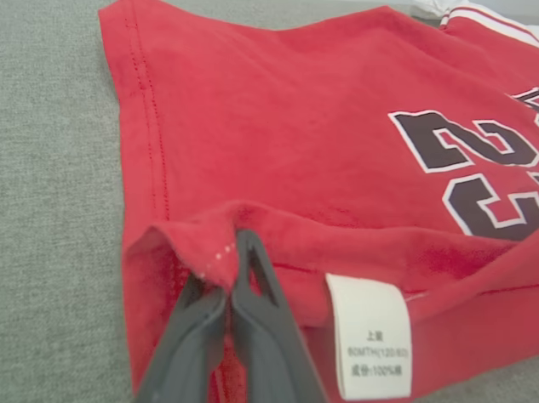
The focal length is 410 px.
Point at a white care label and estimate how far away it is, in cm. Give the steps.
Position in the image: (373, 336)
Opposite edges: (365, 279), (379, 398)
Size in pixels = sqrt((379 - 365)^2 + (398 - 279)^2) = 120 px
True size ≈ 3.4 cm
Depth = focal length * true size / size in pixels = 410 * 3.4 / 120 = 11.6 cm
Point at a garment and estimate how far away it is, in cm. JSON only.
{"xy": [407, 144], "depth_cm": 21.0}
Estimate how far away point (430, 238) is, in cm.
15.0
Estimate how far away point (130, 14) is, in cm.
21.4
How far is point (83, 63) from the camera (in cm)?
21.9
